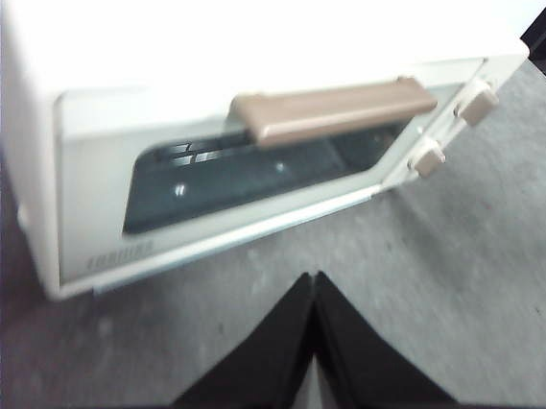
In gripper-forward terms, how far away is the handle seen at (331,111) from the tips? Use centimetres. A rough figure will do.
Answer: 12 cm
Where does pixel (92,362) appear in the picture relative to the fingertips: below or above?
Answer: below
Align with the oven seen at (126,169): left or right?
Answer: left
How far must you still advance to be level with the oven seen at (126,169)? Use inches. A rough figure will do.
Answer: 4 in
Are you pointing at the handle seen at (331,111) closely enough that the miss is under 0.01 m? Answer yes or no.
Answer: no
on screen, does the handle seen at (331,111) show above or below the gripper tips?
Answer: above
